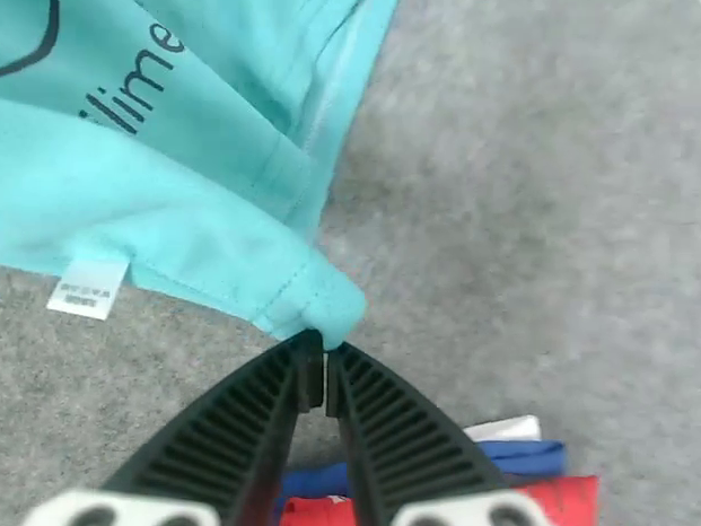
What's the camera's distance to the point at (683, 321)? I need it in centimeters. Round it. The range from the camera to the point at (683, 321) is 32 centimeters.
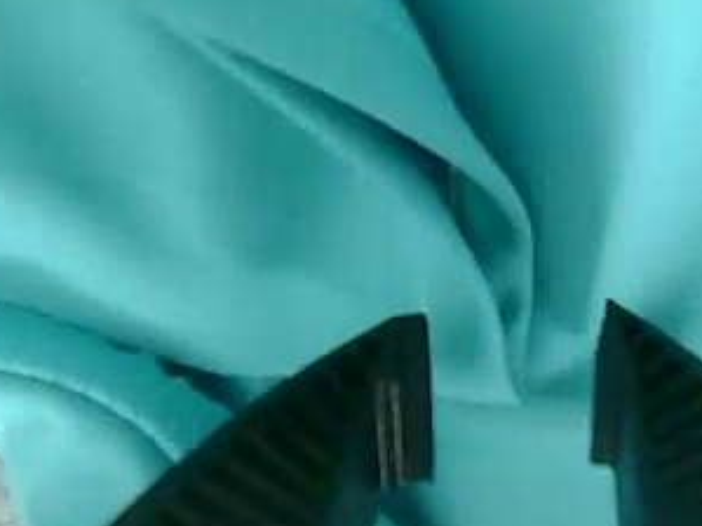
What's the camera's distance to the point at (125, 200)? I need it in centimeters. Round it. The range from the camera to the point at (125, 200) is 14 centimeters.
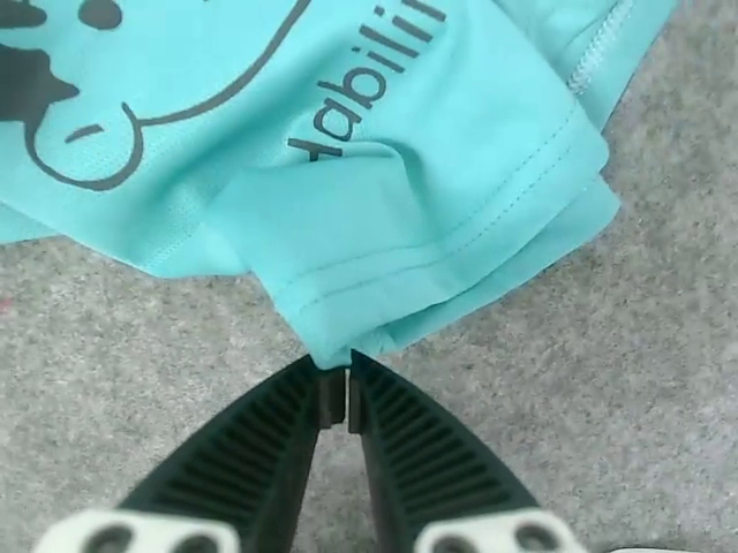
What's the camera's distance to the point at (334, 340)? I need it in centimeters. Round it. The range from the camera to the point at (334, 340) is 13 centimeters.
